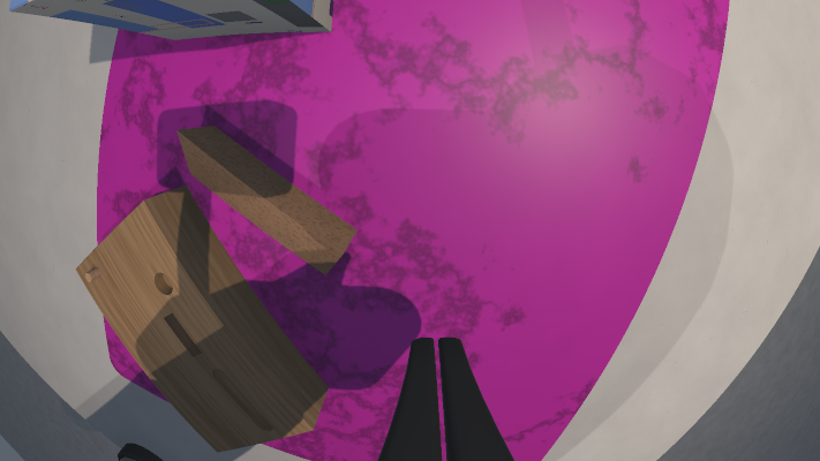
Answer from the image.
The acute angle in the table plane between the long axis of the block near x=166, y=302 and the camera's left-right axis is 60 deg.
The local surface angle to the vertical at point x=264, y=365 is 1 deg.
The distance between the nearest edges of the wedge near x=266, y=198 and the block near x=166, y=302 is 0.9 centimetres.
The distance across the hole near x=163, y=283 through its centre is 1.5 centimetres.
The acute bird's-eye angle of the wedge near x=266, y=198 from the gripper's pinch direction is 35 deg.
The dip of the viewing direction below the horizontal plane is 72 deg.
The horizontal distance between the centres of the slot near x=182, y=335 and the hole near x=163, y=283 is 3.7 centimetres.
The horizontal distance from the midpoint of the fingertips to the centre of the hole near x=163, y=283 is 16.4 centimetres.
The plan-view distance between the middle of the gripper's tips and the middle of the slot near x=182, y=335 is 17.0 centimetres.
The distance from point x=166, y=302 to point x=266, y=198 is 10.2 centimetres.
